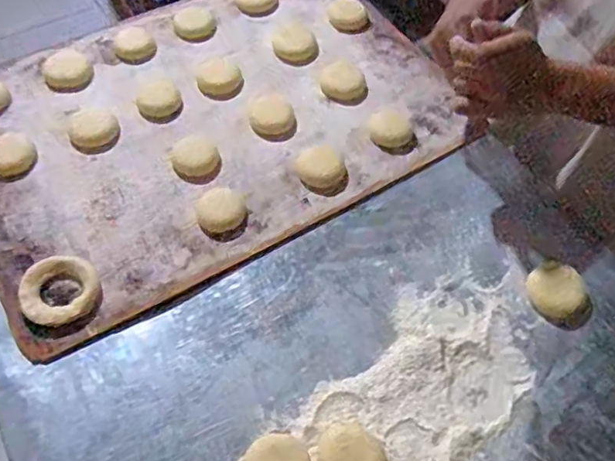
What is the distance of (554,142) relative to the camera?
26.59 inches

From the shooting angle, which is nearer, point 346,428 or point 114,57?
point 346,428

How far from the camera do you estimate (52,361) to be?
543 mm

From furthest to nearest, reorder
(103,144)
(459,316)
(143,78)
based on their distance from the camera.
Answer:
(143,78) > (103,144) > (459,316)

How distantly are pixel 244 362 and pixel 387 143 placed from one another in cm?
31.9

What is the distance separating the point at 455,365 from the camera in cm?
55.5

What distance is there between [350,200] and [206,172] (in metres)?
0.17

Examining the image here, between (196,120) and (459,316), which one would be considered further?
(196,120)

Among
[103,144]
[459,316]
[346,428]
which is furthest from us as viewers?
[103,144]

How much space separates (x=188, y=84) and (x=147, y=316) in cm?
32.8

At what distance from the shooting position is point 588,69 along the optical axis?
648 millimetres

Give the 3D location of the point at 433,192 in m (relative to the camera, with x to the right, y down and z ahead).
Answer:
(0.149, -0.045, 0.666)

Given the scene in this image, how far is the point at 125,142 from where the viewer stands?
2.178ft

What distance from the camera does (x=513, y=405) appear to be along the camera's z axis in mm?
541

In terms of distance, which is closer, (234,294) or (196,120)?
(234,294)

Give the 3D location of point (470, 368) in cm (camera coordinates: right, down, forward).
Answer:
(15.8, 13.3, 55.6)

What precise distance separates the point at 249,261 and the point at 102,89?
32.2 centimetres

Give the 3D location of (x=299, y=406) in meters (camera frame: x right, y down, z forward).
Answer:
(-0.007, 0.163, 0.534)

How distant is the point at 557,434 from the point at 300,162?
15.13 inches

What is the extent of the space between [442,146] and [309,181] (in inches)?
6.94

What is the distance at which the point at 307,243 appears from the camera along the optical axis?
0.62 meters

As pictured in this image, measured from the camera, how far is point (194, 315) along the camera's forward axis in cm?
57.5

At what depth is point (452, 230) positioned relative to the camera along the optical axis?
64.0 cm
